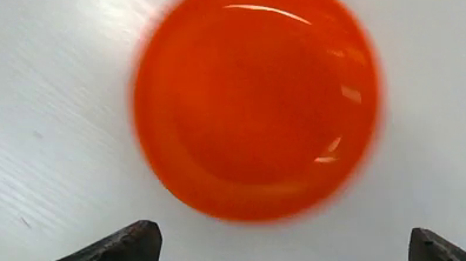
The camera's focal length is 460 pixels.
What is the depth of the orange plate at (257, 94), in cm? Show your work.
Physical span ≈ 15.3 cm
Edge pixels: (134, 96), (379, 96)
Span in the image = 379 - 134 = 245 px
Depth = focal length * physical span / span in the image = 460 * 15.3 / 245 = 28.7 cm
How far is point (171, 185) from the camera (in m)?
0.287
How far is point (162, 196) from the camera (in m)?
0.302
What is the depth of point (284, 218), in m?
0.320
